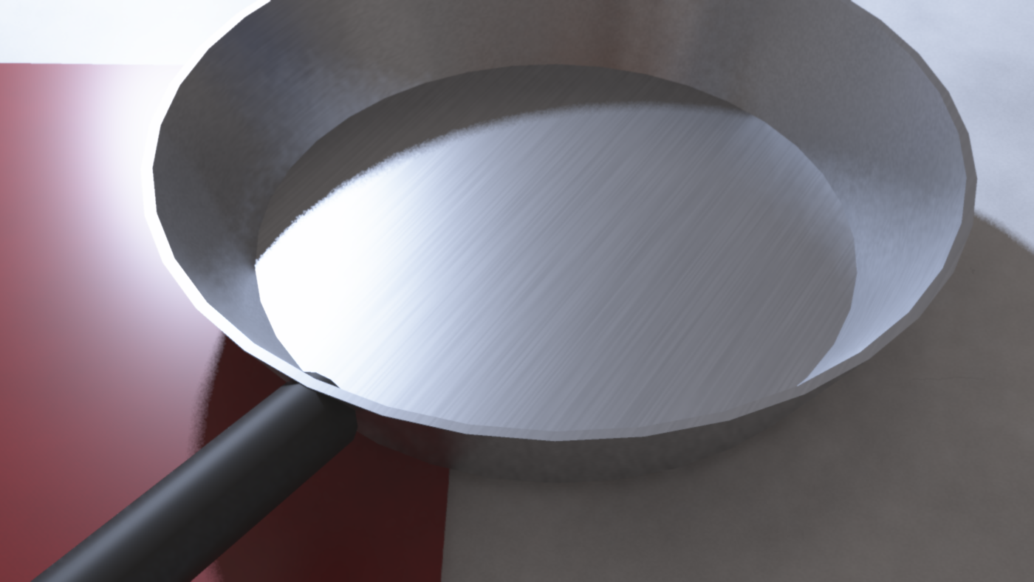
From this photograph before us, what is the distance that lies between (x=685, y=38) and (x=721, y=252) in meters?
0.098

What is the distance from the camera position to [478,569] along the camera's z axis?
0.370 m

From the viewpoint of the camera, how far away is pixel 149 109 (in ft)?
1.670

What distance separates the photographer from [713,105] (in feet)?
1.649

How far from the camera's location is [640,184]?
18.56 inches

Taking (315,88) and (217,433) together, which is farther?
(315,88)

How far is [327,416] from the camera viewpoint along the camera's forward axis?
348mm

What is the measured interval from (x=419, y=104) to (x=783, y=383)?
0.562 ft

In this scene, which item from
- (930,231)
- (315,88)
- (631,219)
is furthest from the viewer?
(315,88)

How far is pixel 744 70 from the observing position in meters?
0.499

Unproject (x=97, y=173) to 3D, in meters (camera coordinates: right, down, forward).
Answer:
(-0.140, -0.039, 0.483)

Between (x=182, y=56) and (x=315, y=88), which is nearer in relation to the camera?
(x=315, y=88)

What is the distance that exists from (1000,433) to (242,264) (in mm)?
224

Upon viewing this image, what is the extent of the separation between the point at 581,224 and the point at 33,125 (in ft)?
0.645

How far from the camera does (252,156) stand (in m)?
0.464

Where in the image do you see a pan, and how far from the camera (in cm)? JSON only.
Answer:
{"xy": [533, 236], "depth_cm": 45.3}

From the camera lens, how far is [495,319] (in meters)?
0.426

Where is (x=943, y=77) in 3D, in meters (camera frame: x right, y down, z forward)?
(0.154, -0.077, 0.526)
